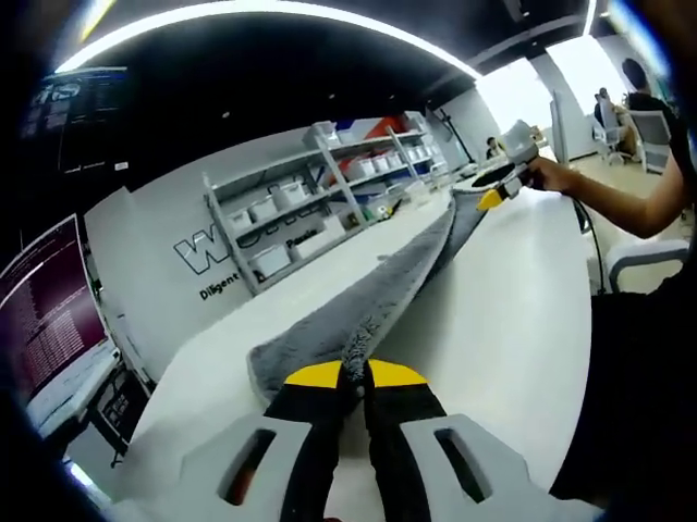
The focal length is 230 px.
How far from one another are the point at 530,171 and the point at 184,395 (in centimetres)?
73.1

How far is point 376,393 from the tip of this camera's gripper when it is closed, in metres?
0.049

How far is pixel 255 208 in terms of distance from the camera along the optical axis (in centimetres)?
229.1

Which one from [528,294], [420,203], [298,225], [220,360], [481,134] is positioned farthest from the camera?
[481,134]

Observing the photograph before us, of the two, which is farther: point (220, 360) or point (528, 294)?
point (220, 360)

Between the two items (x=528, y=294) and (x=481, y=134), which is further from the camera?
(x=481, y=134)

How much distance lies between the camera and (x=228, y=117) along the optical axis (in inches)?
84.54

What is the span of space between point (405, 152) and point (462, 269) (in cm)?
385.3

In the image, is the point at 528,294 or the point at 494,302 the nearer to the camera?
the point at 528,294

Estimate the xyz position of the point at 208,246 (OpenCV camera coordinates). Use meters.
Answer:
(-1.715, -0.162, 2.362)

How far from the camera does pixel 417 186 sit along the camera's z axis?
3.989 ft

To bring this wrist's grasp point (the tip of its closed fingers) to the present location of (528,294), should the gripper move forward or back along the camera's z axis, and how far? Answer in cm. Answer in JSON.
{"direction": "forward", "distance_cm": 3.0}

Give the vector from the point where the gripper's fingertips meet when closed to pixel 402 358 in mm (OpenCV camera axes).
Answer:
(43, 31, 52)

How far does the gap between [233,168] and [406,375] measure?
329.0 cm

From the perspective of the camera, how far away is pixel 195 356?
49.3 centimetres

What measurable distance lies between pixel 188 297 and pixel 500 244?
2.811 metres

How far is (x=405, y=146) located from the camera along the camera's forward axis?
4.425m

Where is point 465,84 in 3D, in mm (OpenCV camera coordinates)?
(2984, -4662, 4251)

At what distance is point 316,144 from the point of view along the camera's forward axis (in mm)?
2901

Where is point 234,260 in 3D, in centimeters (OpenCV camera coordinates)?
(-141.0, 0.6, 250.6)

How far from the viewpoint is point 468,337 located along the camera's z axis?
0.516ft

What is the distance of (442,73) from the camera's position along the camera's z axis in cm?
359.0

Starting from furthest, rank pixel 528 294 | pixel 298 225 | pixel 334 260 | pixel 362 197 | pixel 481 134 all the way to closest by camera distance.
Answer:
pixel 481 134
pixel 362 197
pixel 298 225
pixel 334 260
pixel 528 294

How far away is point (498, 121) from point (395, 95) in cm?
282.5

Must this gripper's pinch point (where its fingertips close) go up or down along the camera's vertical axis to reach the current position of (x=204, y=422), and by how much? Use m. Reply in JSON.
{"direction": "down", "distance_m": 0.141}

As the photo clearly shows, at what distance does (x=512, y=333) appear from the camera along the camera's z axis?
0.131 meters

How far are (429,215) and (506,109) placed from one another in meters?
5.903
